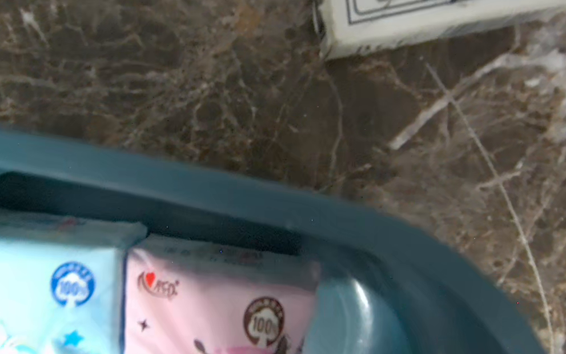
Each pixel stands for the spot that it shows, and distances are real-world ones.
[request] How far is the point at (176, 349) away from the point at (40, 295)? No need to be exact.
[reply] My estimate is 4 cm.
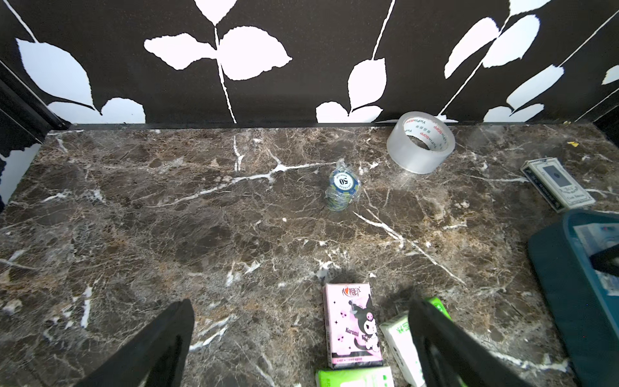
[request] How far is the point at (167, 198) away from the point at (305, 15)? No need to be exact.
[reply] My estimate is 30 cm.
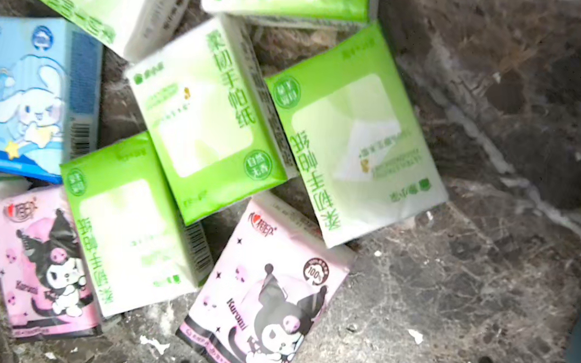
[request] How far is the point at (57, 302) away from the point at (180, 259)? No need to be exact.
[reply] My estimate is 7 cm.
